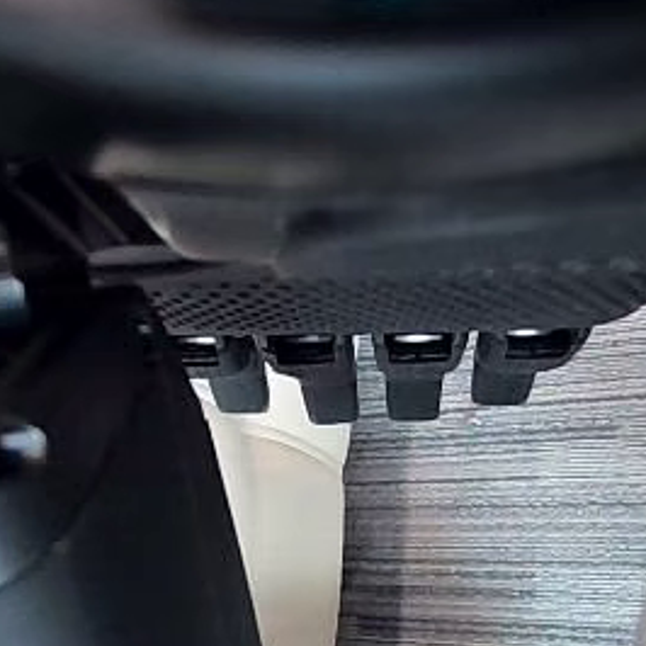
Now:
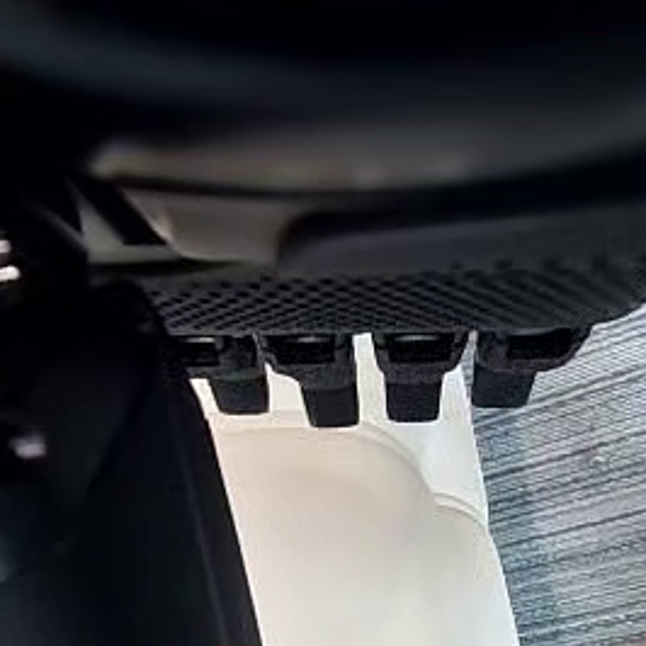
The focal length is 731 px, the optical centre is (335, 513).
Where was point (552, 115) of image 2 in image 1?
on the gripper
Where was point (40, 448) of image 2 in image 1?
on the gripper
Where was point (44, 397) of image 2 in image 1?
on the gripper
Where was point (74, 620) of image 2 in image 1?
on the gripper
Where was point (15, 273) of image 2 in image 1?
on the gripper
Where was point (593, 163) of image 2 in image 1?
on the gripper
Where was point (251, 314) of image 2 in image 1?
on the gripper
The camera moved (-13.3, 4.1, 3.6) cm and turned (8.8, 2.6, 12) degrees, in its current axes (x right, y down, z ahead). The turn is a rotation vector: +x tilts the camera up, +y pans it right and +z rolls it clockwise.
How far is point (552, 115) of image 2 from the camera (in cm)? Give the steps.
Same point in image 1: it moves with the camera, so can't triangulate
Depth by eye ≈ 4.5 cm
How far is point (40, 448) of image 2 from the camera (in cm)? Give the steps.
Same point in image 1: it moves with the camera, so can't triangulate
Depth by eye ≈ 4.2 cm
